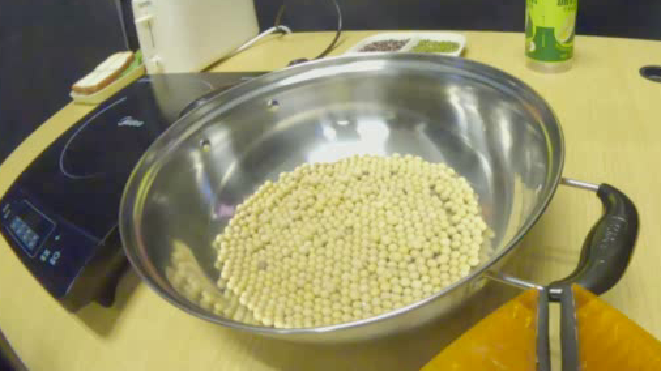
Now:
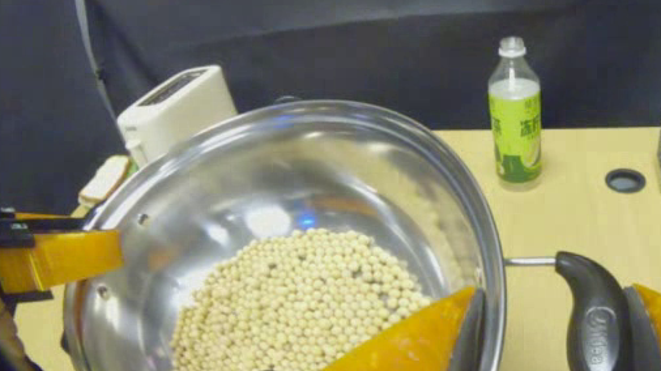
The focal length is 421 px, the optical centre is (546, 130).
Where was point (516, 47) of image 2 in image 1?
out of view
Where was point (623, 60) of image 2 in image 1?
out of view
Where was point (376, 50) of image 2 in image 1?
out of view
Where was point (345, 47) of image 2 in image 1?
out of view
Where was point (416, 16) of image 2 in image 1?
out of view
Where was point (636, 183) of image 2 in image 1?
out of view
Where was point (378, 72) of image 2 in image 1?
out of view
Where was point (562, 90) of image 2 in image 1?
[592, 12]
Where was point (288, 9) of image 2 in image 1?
out of view
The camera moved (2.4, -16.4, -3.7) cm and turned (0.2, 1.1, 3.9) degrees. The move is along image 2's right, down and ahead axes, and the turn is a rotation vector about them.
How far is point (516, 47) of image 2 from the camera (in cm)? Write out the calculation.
Same point in image 1: out of view, so can't triangulate
Estimated depth: about 46.9 cm
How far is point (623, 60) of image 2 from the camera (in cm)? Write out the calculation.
Same point in image 1: out of view, so can't triangulate
Estimated depth: about 75.8 cm
